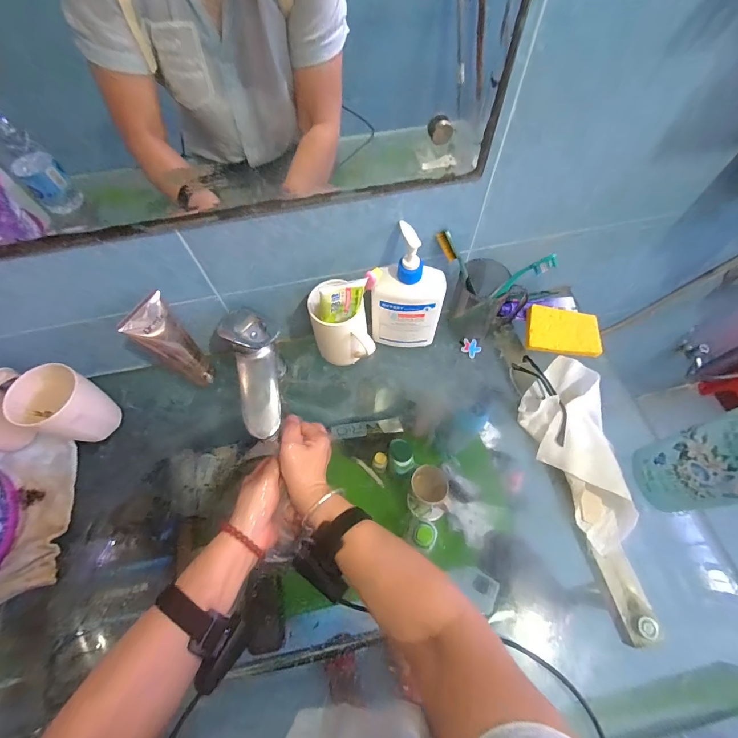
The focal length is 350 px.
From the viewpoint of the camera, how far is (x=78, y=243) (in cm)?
34.7

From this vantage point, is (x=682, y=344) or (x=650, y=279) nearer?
(x=650, y=279)

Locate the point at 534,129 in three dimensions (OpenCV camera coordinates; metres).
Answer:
(0.160, -0.232, 0.342)

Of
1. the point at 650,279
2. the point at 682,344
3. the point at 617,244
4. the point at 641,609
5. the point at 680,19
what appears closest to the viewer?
the point at 680,19

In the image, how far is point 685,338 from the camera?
100.6 centimetres

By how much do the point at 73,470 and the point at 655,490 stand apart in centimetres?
73.7

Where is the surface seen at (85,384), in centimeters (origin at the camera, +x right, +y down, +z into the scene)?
(-34.1, 1.9, 42.5)

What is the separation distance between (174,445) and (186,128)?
2.164ft

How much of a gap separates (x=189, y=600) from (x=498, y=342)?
51.8 cm

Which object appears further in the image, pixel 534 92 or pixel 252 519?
pixel 252 519

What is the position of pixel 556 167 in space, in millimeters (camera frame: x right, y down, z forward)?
(207, -222, 390)

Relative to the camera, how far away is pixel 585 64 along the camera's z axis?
0.30m

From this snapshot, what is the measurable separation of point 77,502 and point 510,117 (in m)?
0.66

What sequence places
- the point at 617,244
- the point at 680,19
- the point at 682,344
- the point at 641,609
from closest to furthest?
the point at 680,19, the point at 641,609, the point at 617,244, the point at 682,344

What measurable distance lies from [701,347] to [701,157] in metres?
0.78

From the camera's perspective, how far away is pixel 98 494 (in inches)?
18.39

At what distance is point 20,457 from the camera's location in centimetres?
47.8

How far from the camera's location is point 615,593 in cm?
41.9

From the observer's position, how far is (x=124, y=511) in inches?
19.18

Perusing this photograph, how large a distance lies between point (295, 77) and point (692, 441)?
818 mm

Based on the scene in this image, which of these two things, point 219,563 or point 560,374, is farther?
point 560,374

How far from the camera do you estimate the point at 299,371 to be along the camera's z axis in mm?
533

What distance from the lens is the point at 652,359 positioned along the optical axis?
105.0 cm
